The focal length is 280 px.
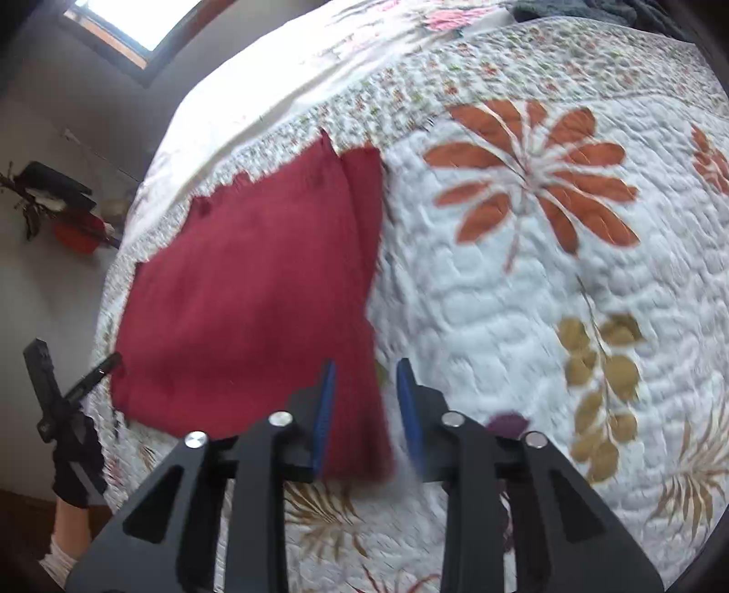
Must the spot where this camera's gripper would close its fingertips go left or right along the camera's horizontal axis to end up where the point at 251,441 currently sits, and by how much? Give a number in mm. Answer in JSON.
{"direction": "left", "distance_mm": 32}

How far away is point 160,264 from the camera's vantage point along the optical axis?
35.4cm

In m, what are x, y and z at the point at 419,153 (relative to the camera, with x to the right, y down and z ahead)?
(0.041, -0.111, 0.191)

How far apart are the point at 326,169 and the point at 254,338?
151 mm

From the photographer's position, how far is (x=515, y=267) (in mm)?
134

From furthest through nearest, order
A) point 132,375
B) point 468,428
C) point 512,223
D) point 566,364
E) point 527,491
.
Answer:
point 132,375, point 512,223, point 566,364, point 468,428, point 527,491

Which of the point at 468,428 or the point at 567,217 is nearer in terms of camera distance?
the point at 468,428

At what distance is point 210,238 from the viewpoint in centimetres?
29.2

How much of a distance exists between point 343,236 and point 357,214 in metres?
0.019

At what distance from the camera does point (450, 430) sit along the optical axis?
7.2 centimetres

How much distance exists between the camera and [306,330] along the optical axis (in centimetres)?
18.8

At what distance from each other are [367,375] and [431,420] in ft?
0.276

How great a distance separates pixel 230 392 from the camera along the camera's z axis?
8.20 inches

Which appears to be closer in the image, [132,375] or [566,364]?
[566,364]

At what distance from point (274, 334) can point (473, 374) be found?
0.142 meters

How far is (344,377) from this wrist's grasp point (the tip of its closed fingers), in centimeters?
3.6

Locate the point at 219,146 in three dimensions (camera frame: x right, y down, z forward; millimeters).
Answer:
(-283, -298, 431)

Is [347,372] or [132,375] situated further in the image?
[132,375]

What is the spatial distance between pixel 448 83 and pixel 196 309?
0.333 meters

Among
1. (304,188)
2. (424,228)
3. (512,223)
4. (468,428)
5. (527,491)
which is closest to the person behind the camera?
(527,491)

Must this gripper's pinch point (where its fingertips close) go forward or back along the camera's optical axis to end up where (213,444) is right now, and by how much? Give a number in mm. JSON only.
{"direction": "back", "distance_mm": 65}

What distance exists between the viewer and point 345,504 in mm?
149

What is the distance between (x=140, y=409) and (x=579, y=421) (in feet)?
1.543

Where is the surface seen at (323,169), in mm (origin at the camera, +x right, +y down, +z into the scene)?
(-36, -112, 222)

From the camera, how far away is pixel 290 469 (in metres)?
0.063

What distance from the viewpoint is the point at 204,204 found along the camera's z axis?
34.4 cm

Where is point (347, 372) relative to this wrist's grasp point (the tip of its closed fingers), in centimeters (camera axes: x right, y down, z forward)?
(-1.2, 0.6, 3.3)
